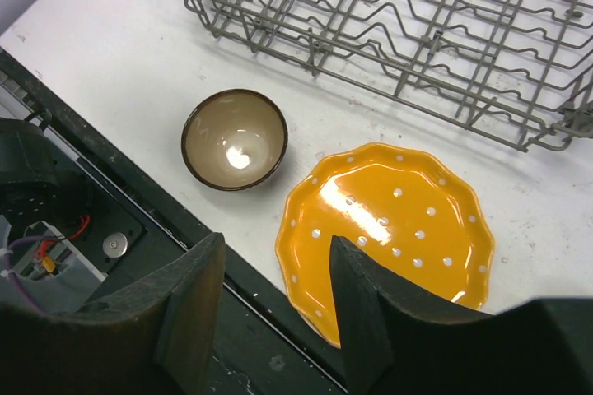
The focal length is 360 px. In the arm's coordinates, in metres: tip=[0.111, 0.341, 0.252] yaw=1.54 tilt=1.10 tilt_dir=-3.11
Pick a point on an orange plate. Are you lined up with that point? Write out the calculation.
Orange plate: at (381, 197)
Where the gripper would land if lowered straight down: (302, 262)
Error right in the picture ≈ 0.078 m
Error up in the picture ≈ 0.062 m
Picture right, in the arm's axes = (cos(yaw), sin(yaw)) = (cos(1.54), sin(1.54)) = (0.031, 1.000)
Picture up, in the arm's axes = (-sin(yaw), cos(yaw)) = (-1.000, 0.031)
Move = error right × picture right + error up × picture up = 0.078 × (0.031, 1.000) + 0.062 × (-1.000, 0.031) = (-0.060, 0.080) m
Goal = tip + move = (0.111, 0.341) + (-0.060, 0.080) = (0.051, 0.421) m
Distance to move = √((-0.060)² + 0.080²) = 0.100 m
Lined up (within 0.02 m)? 0.100 ≥ 0.02, so no
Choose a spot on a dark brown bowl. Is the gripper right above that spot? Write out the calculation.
Dark brown bowl: at (235, 131)
Where the gripper would land if lowered straight down: (302, 262)
Error right in the picture ≈ -0.079 m
Error up in the picture ≈ 0.154 m
Picture right, in the arm's axes = (cos(yaw), sin(yaw)) = (cos(1.54), sin(1.54)) = (0.031, 1.000)
Picture up, in the arm's axes = (-sin(yaw), cos(yaw)) = (-1.000, 0.031)
Move = error right × picture right + error up × picture up = -0.079 × (0.031, 1.000) + 0.154 × (-1.000, 0.031) = (-0.156, -0.074) m
Goal = tip + move = (0.111, 0.341) + (-0.156, -0.074) = (-0.045, 0.267) m
Distance to move = √((-0.156)² + (-0.074)²) = 0.173 m
Lined up (within 0.02 m)? 0.173 ≥ 0.02, so no
